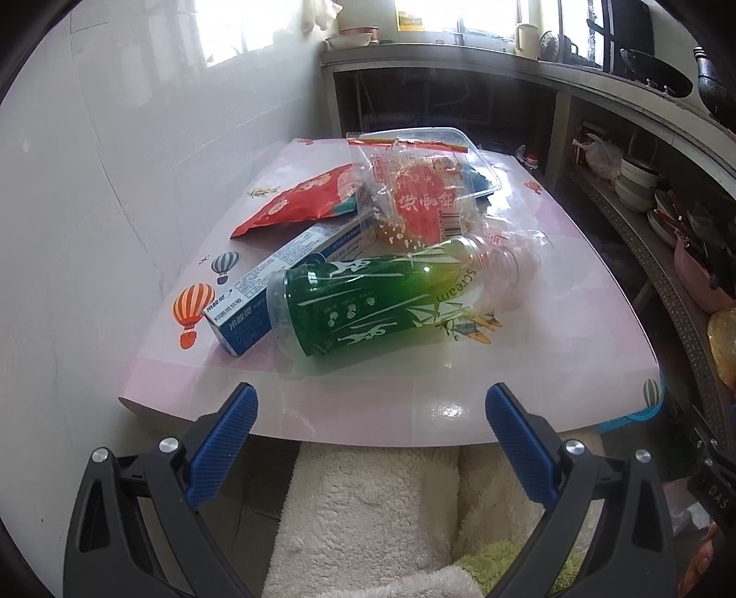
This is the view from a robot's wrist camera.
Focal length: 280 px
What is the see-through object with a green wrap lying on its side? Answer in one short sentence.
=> It is a plastic bottle.
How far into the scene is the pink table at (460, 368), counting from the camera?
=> about 20.6 cm
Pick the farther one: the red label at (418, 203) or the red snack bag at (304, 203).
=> the red snack bag
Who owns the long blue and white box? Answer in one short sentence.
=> The photo doesn't show who owns the box, so I can't tell.
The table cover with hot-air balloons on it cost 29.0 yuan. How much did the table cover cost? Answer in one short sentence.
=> The table cover cost 29.0 yuan.
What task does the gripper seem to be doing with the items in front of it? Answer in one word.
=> Grasping
